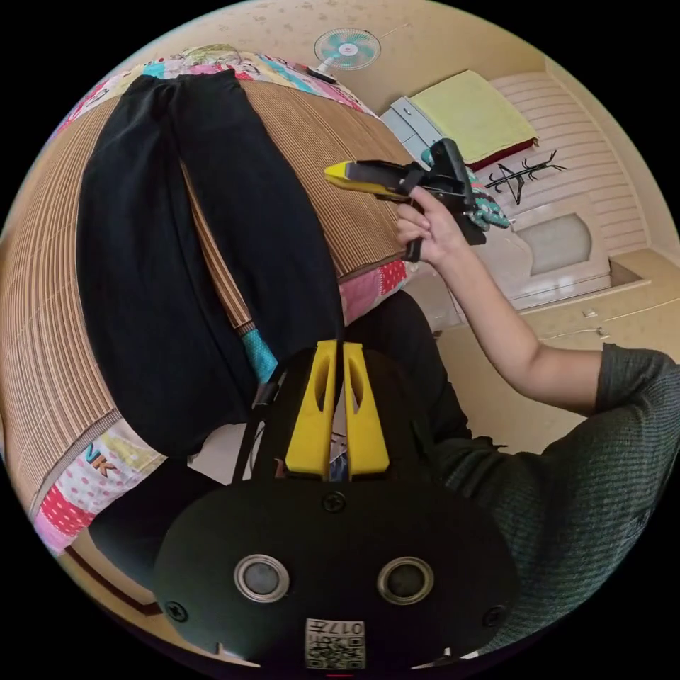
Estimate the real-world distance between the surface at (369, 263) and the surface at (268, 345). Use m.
About 0.257 m

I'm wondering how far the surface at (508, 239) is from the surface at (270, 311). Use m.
About 2.570 m

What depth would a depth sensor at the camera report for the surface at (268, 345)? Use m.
About 0.227 m

